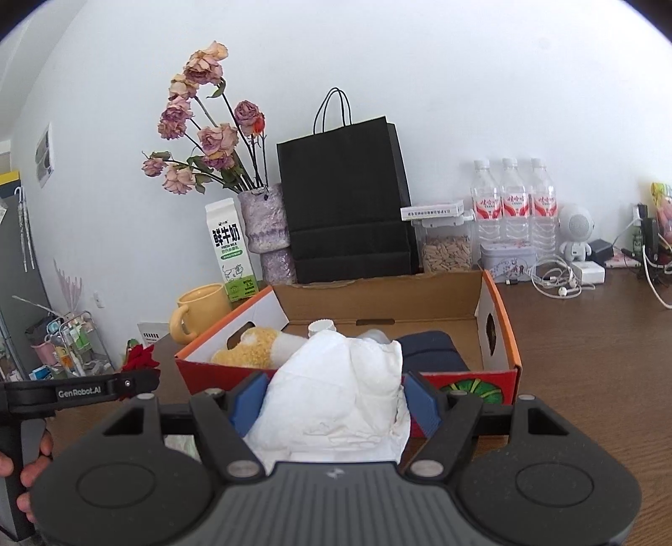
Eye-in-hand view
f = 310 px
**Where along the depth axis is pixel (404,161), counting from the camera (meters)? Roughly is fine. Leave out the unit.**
0.62

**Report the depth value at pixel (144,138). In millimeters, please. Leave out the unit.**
839

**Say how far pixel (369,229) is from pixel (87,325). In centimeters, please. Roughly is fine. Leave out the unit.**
170

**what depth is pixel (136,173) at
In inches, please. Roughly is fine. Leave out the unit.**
36

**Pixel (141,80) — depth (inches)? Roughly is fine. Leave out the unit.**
29

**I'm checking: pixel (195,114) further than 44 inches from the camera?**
no

